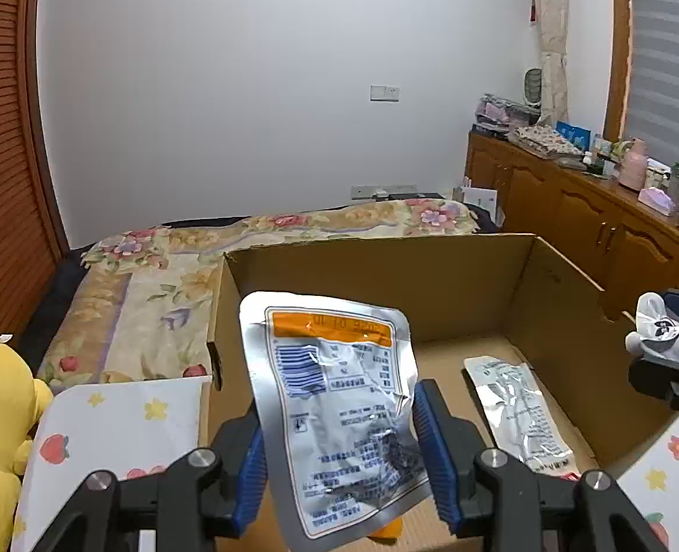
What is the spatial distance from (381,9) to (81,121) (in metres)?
1.719

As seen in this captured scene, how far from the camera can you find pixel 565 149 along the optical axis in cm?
146.9

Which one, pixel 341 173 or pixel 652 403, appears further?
pixel 341 173

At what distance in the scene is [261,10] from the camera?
143.8 centimetres

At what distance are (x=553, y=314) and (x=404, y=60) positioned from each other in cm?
192.2

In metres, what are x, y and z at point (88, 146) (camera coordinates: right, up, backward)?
(-1.382, 0.733, -1.534)

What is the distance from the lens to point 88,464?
0.222 metres

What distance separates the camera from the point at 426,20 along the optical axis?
1632 mm

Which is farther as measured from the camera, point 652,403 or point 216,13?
point 216,13

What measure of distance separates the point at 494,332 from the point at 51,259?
3.765 ft

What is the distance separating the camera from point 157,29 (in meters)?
1.332

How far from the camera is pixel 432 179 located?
7.202ft

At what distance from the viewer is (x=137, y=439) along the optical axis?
0.254 meters

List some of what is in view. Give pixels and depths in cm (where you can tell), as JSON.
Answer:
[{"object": "orange band", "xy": [332, 328]}, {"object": "bed", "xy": [167, 272], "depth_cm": 97.9}, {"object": "open cardboard box", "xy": [385, 264], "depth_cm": 31.3}, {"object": "silver packet", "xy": [520, 412], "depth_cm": 26.7}, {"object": "flower-print cloth", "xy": [119, 422], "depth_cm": 26.6}]

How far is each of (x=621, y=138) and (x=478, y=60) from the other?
974 mm

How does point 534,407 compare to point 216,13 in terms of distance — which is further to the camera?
point 216,13

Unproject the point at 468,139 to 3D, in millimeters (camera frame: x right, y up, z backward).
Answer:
(814, 882, -2089)

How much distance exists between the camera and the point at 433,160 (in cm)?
212.8
